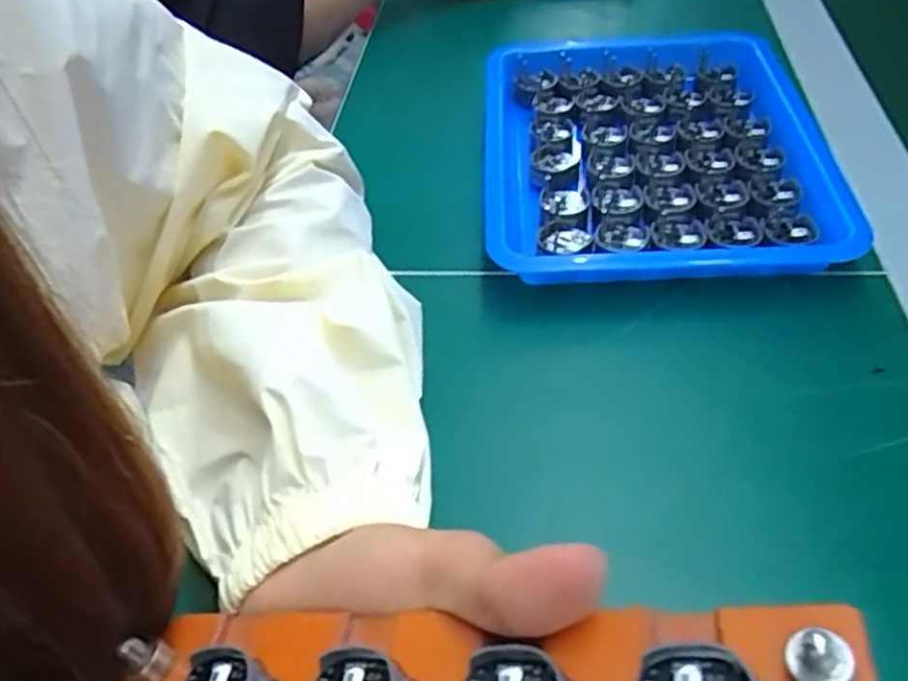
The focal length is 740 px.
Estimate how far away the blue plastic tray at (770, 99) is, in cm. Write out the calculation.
Edge pixels: (484, 245), (871, 228)
True size ≈ 21.8 cm
Size in pixels = sqrt((871 - 484)^2 + (245 - 228)^2) = 387 px
Depth = focal length * true size / size in pixels = 740 * 21.8 / 387 = 41.7 cm
